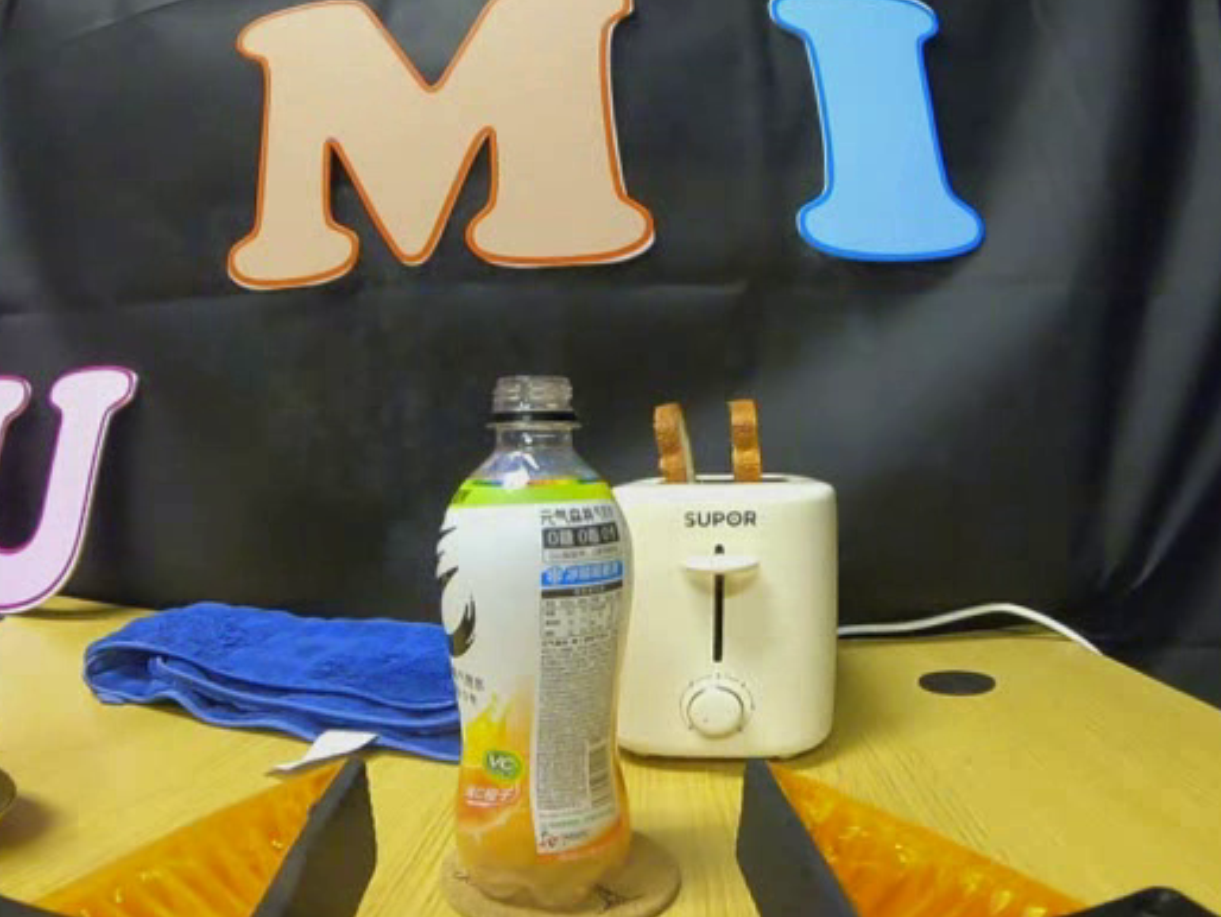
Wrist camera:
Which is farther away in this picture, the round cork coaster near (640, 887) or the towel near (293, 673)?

towel

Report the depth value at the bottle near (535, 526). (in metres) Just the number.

0.228

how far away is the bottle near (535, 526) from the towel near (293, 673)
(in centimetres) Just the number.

34.9

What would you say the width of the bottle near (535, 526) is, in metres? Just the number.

0.055

